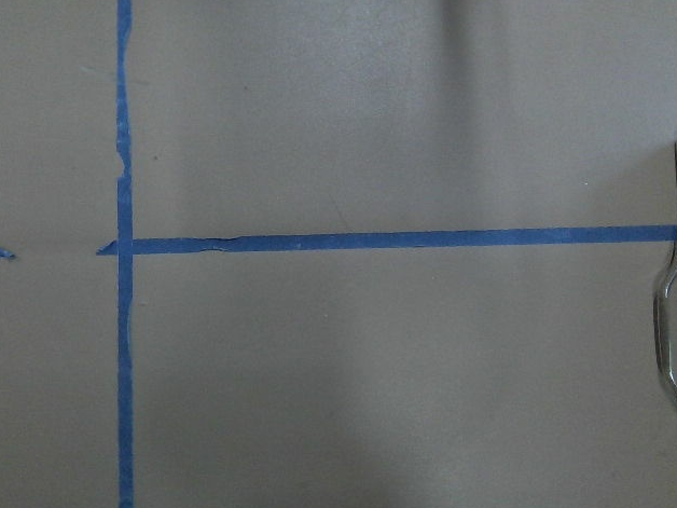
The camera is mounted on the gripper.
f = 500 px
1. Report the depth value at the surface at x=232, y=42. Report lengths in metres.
Approx. 0.326 metres
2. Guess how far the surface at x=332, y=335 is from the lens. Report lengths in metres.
Approx. 0.320 metres
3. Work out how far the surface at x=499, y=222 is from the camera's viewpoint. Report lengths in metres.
Approx. 0.318 metres
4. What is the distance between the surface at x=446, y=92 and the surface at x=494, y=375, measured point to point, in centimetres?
Approx. 18.4 centimetres
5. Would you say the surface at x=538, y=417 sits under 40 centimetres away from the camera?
Yes
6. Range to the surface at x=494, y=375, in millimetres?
Approx. 317 millimetres
